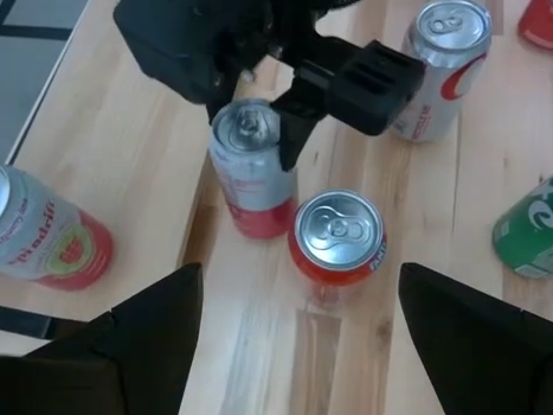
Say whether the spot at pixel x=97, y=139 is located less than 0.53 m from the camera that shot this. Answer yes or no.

Yes.

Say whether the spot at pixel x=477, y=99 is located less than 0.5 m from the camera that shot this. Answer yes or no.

Yes.

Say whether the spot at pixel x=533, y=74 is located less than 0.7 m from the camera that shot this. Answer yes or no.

Yes.

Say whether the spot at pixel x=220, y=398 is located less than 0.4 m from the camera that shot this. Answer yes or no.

Yes.

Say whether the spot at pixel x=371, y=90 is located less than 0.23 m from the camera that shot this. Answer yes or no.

Yes.

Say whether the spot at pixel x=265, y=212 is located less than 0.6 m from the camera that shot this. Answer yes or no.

Yes.

